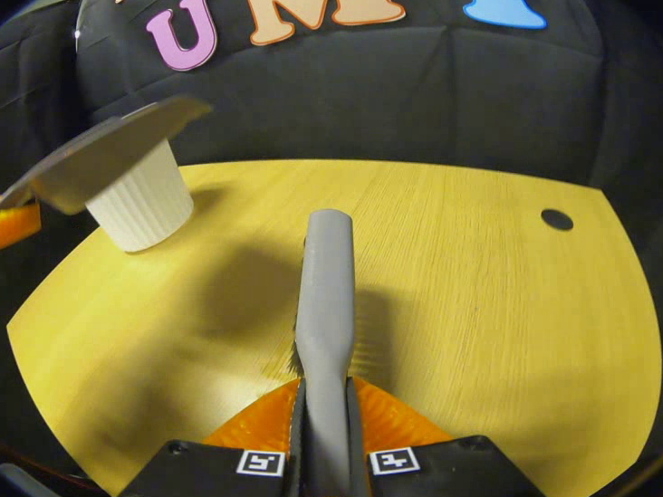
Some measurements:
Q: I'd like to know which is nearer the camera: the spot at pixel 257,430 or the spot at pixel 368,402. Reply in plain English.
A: From the camera's viewpoint, the closer of the spot at pixel 257,430 and the spot at pixel 368,402 is the spot at pixel 257,430.
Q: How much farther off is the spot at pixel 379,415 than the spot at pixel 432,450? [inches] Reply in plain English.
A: With the spot at pixel 432,450 set to zero depth, the spot at pixel 379,415 sits at 1.3 inches.
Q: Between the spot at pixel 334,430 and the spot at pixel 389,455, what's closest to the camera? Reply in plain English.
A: From the camera's viewpoint, the closer of the spot at pixel 334,430 and the spot at pixel 389,455 is the spot at pixel 389,455.
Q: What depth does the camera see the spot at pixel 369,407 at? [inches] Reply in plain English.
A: The estimated depth of the spot at pixel 369,407 from the camera is 4.0 inches.
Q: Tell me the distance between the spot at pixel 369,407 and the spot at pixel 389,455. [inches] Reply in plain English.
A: The segment joining the spot at pixel 369,407 and the spot at pixel 389,455 has a length of 1.5 inches.
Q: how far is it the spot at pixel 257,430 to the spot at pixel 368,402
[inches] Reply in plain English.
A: The distance from the spot at pixel 257,430 to the spot at pixel 368,402 is 1.9 inches.
